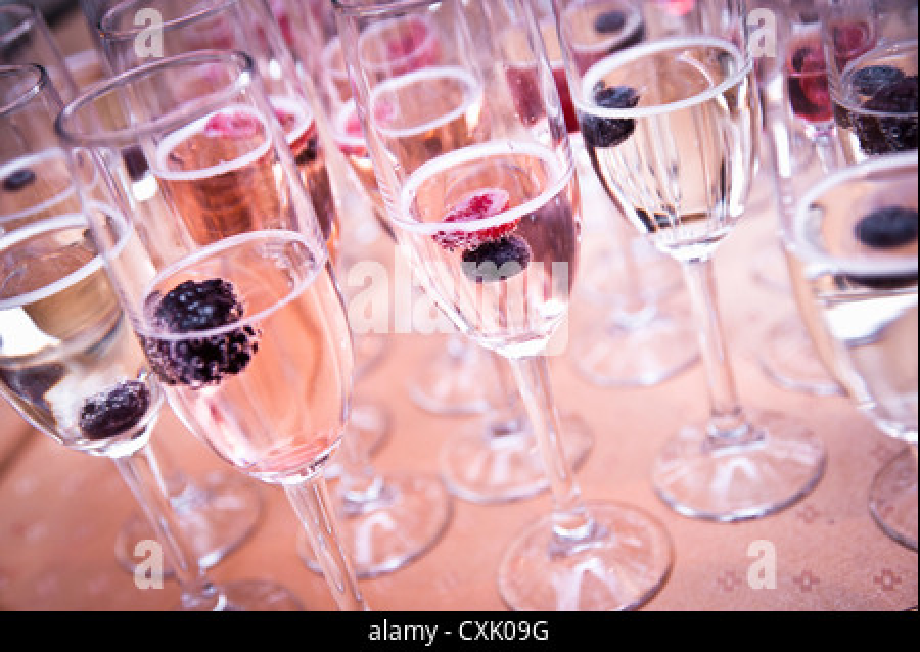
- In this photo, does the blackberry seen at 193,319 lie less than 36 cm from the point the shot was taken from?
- No.
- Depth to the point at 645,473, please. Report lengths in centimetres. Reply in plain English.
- Measured from the camera, the point at 645,473 is 59.0 cm away.
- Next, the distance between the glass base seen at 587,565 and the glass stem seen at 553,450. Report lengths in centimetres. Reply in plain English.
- As the crow flies, the glass base seen at 587,565 to the glass stem seen at 553,450 is 4.5 cm.
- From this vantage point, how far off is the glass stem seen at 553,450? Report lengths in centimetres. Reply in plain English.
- The z-distance from the camera to the glass stem seen at 553,450 is 54.7 cm.
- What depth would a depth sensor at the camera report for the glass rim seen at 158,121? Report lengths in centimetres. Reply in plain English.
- Measured from the camera, the glass rim seen at 158,121 is 44.6 cm away.
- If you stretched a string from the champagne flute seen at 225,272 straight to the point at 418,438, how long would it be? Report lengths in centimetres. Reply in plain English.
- Straight-line distance, the champagne flute seen at 225,272 to the point at 418,438: 19.3 cm.
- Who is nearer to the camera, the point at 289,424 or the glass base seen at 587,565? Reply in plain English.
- Out of the point at 289,424 and the glass base seen at 587,565, closest to the camera is the point at 289,424.
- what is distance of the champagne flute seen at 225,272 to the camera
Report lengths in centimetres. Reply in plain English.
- The scene depth at the champagne flute seen at 225,272 is 47.6 cm.
